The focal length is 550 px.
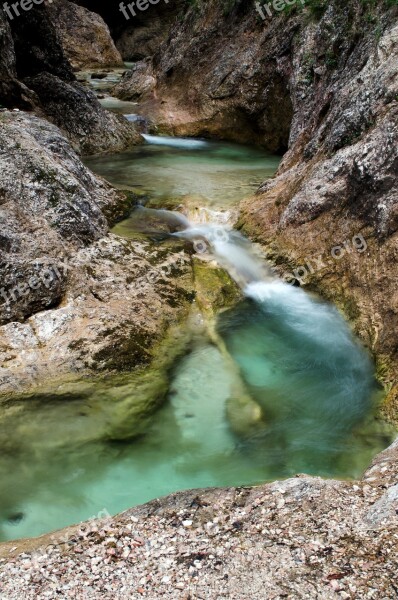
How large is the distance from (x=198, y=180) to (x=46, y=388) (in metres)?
6.28

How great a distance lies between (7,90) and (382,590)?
11.1m

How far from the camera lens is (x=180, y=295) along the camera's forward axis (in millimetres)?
7141

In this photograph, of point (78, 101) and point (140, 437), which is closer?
point (140, 437)

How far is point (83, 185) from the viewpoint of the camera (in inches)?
326

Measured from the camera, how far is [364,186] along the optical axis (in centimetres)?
693

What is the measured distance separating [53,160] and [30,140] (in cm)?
42

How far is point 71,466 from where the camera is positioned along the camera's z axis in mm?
4992

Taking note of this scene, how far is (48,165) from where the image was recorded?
295 inches

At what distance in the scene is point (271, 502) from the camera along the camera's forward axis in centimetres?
378

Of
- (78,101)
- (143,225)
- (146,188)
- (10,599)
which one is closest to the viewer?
(10,599)

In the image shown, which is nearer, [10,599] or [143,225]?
[10,599]

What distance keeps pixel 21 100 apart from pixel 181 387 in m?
8.39

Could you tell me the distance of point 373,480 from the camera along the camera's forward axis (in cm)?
395

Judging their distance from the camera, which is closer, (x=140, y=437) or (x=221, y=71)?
(x=140, y=437)

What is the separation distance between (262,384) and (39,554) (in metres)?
3.21

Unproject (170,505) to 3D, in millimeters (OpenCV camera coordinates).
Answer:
(-201, 1448, 3883)

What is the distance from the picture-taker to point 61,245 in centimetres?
688

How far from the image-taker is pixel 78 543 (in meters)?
3.60

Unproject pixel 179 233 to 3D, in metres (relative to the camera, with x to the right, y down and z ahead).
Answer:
(-0.30, -1.03, 8.52)

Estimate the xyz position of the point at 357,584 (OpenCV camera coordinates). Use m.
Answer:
(0.86, 1.55, 3.00)

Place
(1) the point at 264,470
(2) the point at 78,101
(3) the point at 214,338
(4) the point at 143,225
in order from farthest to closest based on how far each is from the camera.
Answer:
(2) the point at 78,101 > (4) the point at 143,225 > (3) the point at 214,338 > (1) the point at 264,470

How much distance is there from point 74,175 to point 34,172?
38.7 inches
